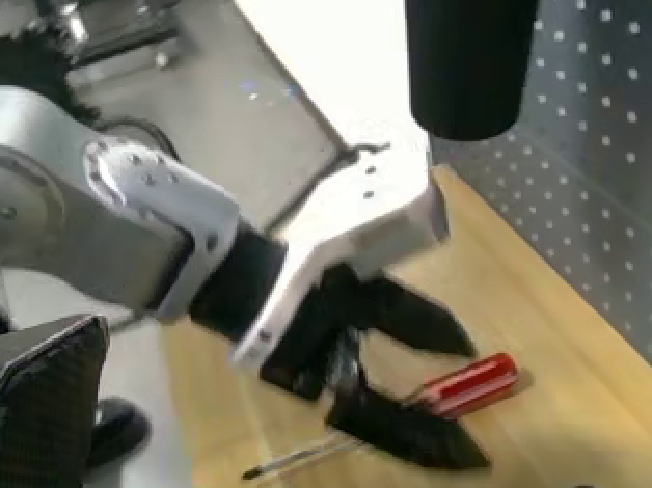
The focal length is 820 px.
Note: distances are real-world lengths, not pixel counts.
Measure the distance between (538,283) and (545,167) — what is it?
0.081m

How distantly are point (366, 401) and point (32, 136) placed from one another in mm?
167

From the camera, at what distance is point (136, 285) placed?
33.6cm

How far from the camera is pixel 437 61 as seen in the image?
1.348 ft

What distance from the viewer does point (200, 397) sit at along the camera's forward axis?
0.542 metres

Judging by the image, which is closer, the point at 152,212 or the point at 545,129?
the point at 152,212

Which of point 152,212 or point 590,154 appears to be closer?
point 152,212

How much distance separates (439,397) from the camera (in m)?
0.493

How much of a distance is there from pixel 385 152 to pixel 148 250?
0.358 feet

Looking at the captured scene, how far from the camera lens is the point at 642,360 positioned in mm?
496

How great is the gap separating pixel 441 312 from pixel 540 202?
0.223 meters

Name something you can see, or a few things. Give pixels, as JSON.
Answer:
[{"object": "red-handled screwdriver", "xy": [432, 397]}]

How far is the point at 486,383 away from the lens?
49.7 cm

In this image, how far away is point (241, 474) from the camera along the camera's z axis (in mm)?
478

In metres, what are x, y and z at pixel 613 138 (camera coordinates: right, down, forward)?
(0.159, -0.059, 0.460)

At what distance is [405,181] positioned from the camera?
0.332 m

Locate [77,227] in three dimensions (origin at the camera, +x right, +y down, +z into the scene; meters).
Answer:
(-0.096, -0.007, 0.315)
